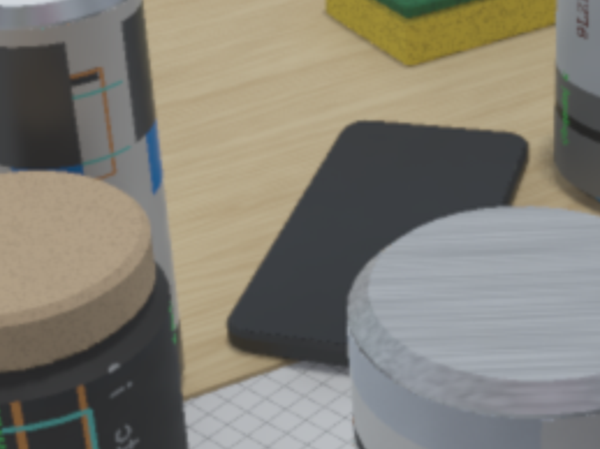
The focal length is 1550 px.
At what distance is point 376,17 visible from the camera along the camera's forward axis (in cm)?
65.9

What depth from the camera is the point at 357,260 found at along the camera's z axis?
0.51 meters

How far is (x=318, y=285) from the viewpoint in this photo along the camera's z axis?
495 mm

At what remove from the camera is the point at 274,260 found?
510 mm

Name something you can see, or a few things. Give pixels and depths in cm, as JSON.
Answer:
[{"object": "jar", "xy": [31, 403], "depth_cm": 33.8}]

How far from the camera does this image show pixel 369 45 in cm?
67.2

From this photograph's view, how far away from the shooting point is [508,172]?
0.55 metres
